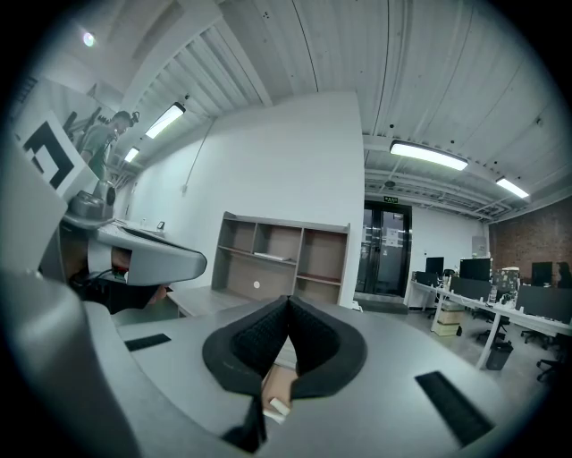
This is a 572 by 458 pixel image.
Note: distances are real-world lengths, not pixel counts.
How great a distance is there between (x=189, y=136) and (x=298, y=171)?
225.2cm

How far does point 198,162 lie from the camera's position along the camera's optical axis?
4.724 ft

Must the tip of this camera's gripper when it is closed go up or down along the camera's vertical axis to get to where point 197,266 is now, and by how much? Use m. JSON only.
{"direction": "up", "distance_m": 0.020}

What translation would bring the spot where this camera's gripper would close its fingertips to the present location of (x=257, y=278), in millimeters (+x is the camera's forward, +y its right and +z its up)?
(833, -223, -304)

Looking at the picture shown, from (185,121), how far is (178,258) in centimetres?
293.8

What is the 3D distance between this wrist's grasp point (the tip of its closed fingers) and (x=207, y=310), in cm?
76.7

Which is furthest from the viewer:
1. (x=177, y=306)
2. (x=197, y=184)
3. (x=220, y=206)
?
(x=197, y=184)

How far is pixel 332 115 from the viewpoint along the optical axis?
1006 millimetres

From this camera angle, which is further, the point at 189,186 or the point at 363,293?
the point at 363,293

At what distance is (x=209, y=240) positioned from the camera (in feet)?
3.750

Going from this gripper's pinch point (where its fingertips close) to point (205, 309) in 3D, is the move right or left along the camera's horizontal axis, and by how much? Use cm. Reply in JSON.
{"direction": "left", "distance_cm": 45.7}

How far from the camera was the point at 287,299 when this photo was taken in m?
0.103

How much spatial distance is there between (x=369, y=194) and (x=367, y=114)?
2048mm

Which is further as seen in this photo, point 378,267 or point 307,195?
point 378,267

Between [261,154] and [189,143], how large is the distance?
62.91 inches

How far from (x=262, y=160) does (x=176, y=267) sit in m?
1.223

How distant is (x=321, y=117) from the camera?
103.5 centimetres

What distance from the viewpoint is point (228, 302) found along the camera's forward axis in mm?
767

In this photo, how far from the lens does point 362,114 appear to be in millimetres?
1337

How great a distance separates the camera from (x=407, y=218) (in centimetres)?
301.9

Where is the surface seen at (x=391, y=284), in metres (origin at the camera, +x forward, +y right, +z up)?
(2.916, 2.702, -1.455)

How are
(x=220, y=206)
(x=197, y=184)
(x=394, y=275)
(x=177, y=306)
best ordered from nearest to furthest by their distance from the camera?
(x=177, y=306) < (x=220, y=206) < (x=197, y=184) < (x=394, y=275)

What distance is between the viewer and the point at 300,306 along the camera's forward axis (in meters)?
0.093

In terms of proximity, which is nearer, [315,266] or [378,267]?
[315,266]

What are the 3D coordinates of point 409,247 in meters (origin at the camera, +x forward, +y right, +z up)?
(2.832, 3.150, -0.460)

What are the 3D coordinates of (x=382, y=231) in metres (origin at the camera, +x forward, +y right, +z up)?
(3.241, 2.507, -0.040)

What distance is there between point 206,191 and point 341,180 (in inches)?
51.79
